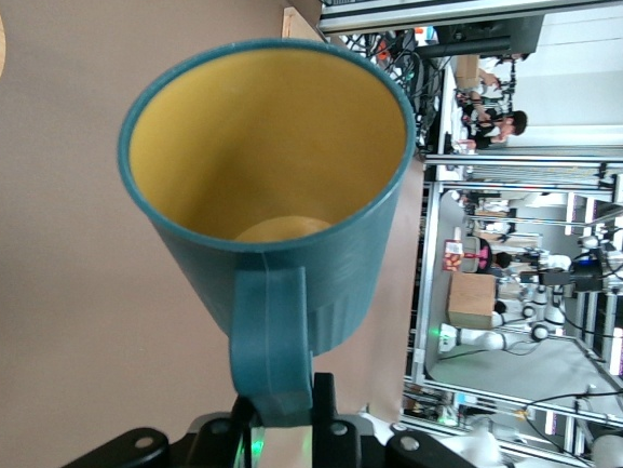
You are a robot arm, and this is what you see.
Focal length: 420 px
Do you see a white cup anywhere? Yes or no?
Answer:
No.
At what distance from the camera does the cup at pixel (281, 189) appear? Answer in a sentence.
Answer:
It's roughly 17.5 cm from the lens.
